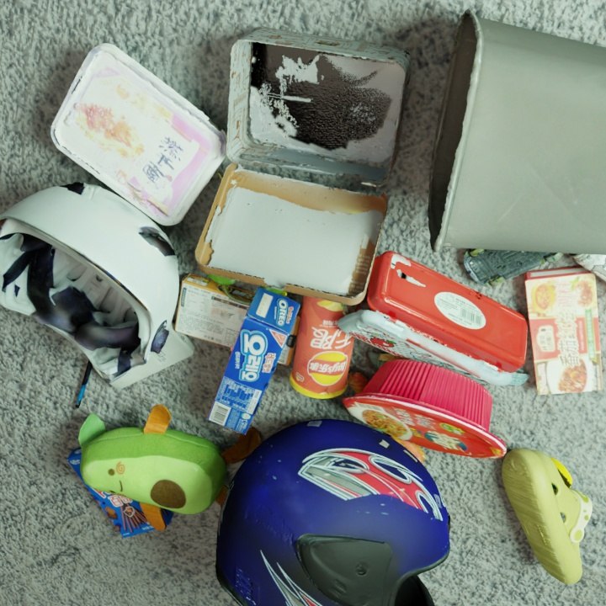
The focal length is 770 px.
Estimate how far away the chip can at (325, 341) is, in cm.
89.8
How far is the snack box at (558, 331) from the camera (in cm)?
88.0
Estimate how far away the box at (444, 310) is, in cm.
87.0
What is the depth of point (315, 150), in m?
0.73
